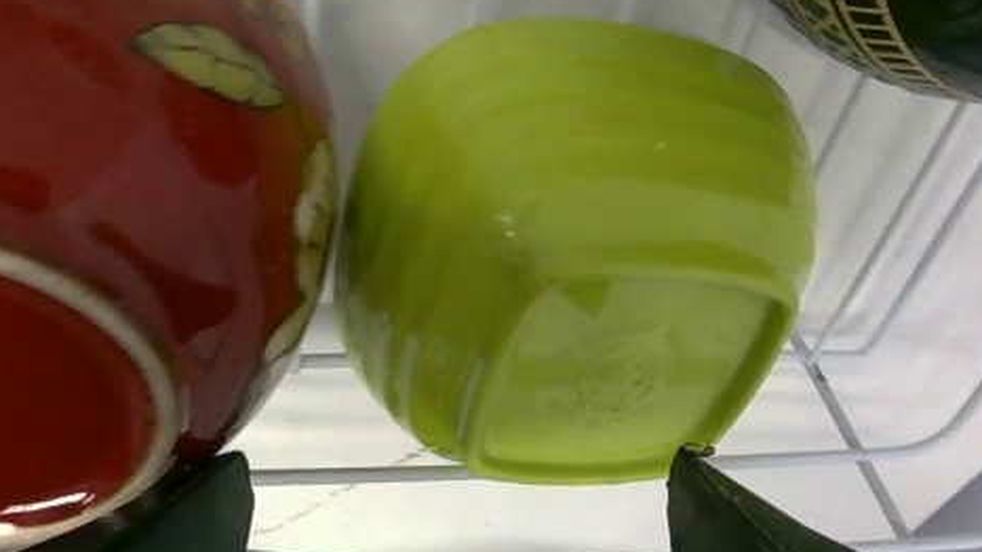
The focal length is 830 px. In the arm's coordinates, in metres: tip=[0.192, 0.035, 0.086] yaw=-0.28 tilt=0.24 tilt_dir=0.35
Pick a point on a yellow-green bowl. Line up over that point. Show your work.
Yellow-green bowl: pixel (578, 243)
Going straight down, the gripper lands at: (442, 413)
Error right in the image ≈ 0.025 m
Error up in the image ≈ 0.035 m
Image right, in the arm's axes = (cos(yaw), sin(yaw)) = (cos(-0.28), sin(-0.28)) = (0.961, -0.276)
Image up, in the arm's axes = (-sin(yaw), cos(yaw)) = (0.276, 0.961)
Move = error right × image right + error up × image up = 0.025 × (0.961, -0.276) + 0.035 × (0.276, 0.961) = (0.034, 0.027) m
Target = tip + move = (0.192, 0.035) + (0.034, 0.027) = (0.226, 0.062) m
Distance to move = √(0.034² + 0.027²) = 0.043 m
Lined up before moving (within 0.02 m)? 0.043 ≥ 0.02, so no
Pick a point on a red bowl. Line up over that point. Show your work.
Red bowl: pixel (68, 173)
Going straight down, the gripper lands at: (442, 413)
Error right in the image ≈ -0.044 m
Error up in the image ≈ 0.066 m
Image right, in the arm's axes = (cos(yaw), sin(yaw)) = (cos(-0.28), sin(-0.28)) = (0.961, -0.276)
Image up, in the arm's axes = (-sin(yaw), cos(yaw)) = (0.276, 0.961)
Move = error right × image right + error up × image up = -0.044 × (0.961, -0.276) + 0.066 × (0.276, 0.961) = (-0.024, 0.076) m
Target = tip + move = (0.192, 0.035) + (-0.024, 0.076) = (0.168, 0.111) m
Distance to move = √((-0.024)² + 0.076²) = 0.080 m
Lined up before moving (within 0.02 m)? 0.080 ≥ 0.02, so no
